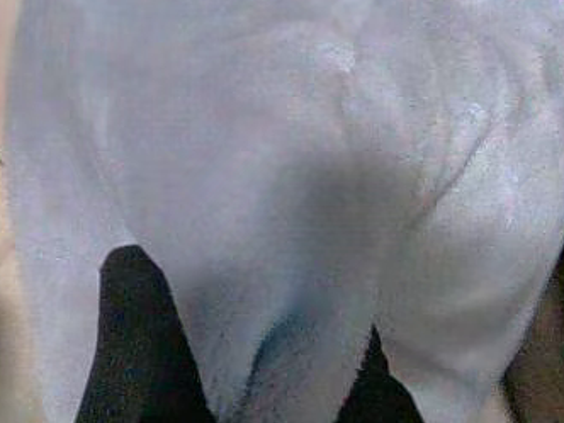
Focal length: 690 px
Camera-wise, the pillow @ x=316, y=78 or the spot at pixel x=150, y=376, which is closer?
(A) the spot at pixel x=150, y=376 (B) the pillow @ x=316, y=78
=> (A) the spot at pixel x=150, y=376
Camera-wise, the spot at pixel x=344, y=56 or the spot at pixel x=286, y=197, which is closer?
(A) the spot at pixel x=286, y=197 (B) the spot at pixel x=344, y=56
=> (A) the spot at pixel x=286, y=197
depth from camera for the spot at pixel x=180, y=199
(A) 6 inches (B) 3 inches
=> (B) 3 inches
